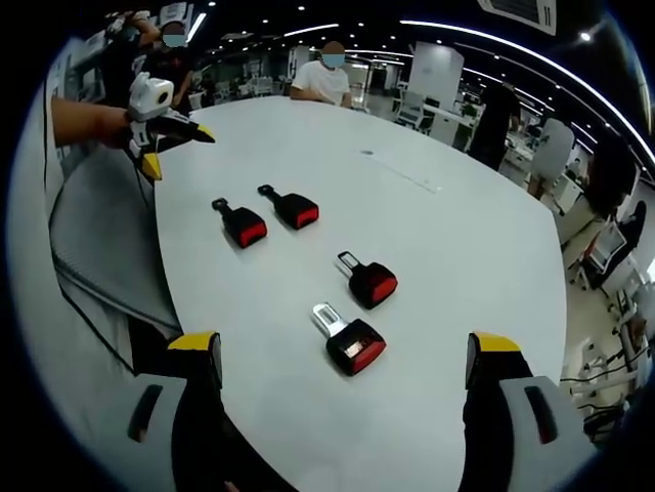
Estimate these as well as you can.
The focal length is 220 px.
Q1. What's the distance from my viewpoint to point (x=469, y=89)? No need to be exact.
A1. approx. 335 cm

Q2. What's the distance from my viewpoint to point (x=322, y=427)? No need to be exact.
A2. approx. 16 cm

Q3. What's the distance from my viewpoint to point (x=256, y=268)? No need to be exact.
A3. approx. 30 cm

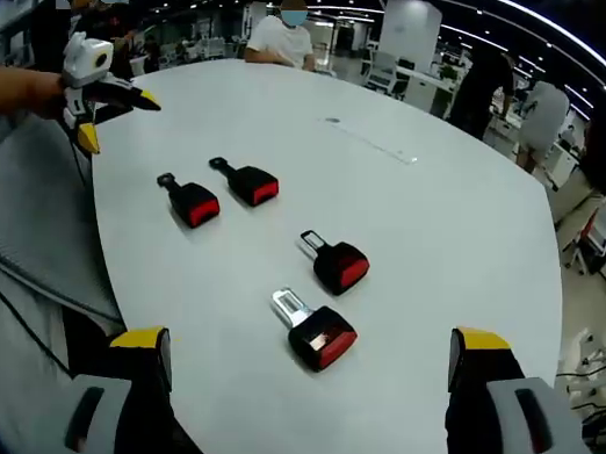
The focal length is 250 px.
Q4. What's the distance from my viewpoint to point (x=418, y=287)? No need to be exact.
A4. approx. 30 cm

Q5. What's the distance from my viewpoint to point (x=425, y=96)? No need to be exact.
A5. approx. 284 cm

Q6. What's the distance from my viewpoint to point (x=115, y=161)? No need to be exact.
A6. approx. 43 cm

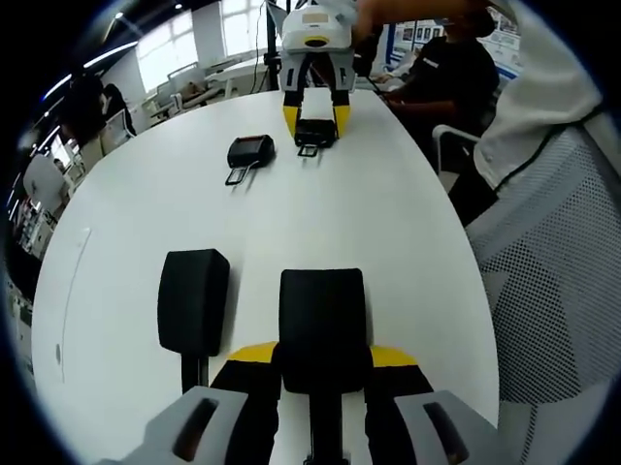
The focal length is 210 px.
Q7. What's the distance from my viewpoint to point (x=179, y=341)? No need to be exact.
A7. approx. 10 cm

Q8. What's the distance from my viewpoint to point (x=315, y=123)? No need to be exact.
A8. approx. 24 cm

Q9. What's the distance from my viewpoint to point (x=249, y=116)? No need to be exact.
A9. approx. 33 cm

